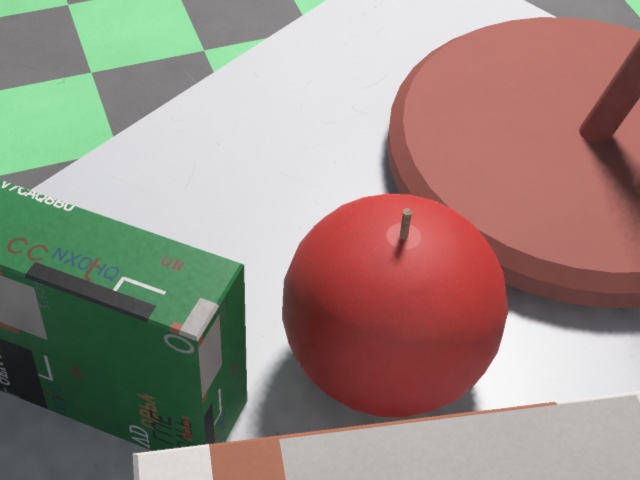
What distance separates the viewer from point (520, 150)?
0.397 metres

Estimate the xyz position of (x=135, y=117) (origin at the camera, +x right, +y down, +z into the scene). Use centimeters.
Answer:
(-7.4, -4.9, 42.9)

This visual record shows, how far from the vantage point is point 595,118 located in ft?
1.296

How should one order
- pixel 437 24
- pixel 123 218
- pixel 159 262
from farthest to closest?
pixel 437 24
pixel 123 218
pixel 159 262

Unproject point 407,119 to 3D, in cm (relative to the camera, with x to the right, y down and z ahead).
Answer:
(3.3, -4.6, 40.6)

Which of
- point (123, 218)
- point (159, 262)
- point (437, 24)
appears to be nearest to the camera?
point (159, 262)

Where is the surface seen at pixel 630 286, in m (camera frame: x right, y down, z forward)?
(0.104, 0.016, 0.361)

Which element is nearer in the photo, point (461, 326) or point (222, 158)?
point (461, 326)

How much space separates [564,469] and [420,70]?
0.289 m

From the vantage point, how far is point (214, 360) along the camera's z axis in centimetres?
29.3

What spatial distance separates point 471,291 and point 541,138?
0.390 feet

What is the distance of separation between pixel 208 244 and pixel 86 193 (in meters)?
0.052

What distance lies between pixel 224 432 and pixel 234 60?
185 mm

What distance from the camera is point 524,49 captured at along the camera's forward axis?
0.437 metres

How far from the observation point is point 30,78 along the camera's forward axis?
44.2 cm

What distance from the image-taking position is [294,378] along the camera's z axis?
1.144 feet

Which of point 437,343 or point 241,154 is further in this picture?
point 241,154

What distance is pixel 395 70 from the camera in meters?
0.453

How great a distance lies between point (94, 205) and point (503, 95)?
0.531ft

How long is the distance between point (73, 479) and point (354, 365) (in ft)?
0.306

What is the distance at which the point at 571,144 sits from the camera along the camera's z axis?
40.1 cm

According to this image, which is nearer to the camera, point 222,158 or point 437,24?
point 222,158

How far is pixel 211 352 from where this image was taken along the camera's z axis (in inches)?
11.32
